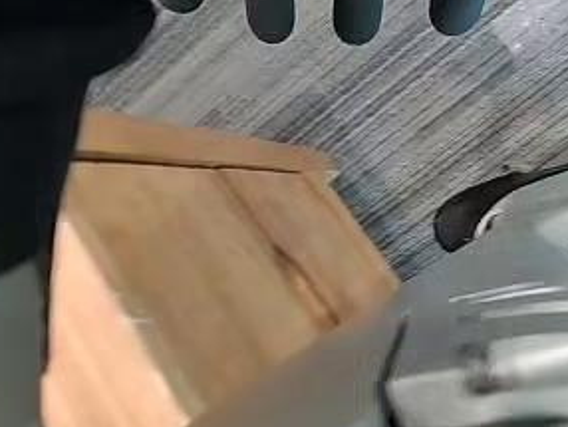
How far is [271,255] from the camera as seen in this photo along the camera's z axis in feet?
1.300

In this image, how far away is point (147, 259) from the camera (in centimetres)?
28.5

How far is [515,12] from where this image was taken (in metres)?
0.592

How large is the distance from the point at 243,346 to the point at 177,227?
0.235 feet

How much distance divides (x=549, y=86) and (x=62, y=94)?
614 mm

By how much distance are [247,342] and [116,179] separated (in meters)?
0.106

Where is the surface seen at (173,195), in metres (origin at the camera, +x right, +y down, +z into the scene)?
(-0.063, -0.011, 0.347)

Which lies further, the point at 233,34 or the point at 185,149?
the point at 233,34

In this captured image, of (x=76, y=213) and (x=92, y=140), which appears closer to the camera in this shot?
(x=76, y=213)

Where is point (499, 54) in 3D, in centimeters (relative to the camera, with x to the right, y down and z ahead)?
(22.3, -16.5, 60.0)

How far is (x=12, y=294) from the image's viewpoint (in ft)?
0.213

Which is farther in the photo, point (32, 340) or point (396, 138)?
point (396, 138)

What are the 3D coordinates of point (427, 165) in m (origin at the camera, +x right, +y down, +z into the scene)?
(0.154, -0.051, 0.631)

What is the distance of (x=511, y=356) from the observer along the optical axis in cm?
10.5

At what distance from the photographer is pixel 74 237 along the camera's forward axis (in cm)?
25.1

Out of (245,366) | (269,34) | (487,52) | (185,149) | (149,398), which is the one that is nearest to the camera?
(269,34)

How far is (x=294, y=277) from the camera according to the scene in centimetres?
40.5

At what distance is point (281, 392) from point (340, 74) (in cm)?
57.1

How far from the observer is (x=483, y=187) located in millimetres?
598

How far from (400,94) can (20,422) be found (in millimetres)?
603

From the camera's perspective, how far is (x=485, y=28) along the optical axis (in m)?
0.603

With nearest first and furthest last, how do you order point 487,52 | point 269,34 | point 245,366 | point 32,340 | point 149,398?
1. point 32,340
2. point 269,34
3. point 149,398
4. point 245,366
5. point 487,52

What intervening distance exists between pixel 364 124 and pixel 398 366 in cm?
56.0
